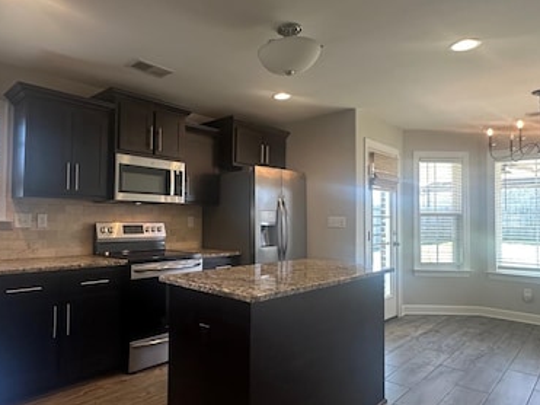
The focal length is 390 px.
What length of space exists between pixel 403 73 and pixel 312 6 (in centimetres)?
138

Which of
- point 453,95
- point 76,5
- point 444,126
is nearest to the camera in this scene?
point 76,5

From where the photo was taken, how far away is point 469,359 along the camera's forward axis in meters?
3.69

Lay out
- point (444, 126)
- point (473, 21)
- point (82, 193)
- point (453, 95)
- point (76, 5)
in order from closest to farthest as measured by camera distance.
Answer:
point (76, 5) < point (473, 21) < point (82, 193) < point (453, 95) < point (444, 126)

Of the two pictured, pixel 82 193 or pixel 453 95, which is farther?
pixel 453 95

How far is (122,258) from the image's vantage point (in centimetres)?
300

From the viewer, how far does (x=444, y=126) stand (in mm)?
5136

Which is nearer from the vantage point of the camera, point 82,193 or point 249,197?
point 82,193

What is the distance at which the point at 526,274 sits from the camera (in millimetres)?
5180

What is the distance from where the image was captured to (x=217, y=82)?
11.0 ft

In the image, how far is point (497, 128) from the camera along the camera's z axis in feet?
16.8

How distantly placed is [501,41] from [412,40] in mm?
590

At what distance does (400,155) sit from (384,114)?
35.0 inches

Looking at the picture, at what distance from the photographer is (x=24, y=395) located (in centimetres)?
239

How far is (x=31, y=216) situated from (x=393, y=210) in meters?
4.10

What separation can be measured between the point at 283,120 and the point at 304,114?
322 mm

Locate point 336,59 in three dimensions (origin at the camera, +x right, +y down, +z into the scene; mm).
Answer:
(471, -1061, 2967)

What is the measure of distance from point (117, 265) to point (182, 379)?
4.02ft

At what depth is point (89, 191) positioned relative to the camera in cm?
306

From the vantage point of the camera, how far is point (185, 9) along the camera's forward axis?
2.19m

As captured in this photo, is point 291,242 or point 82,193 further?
point 291,242

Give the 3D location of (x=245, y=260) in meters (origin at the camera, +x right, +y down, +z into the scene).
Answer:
(-0.28, 0.59, 3.91)

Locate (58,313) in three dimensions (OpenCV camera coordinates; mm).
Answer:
(-1497, 787, 2548)
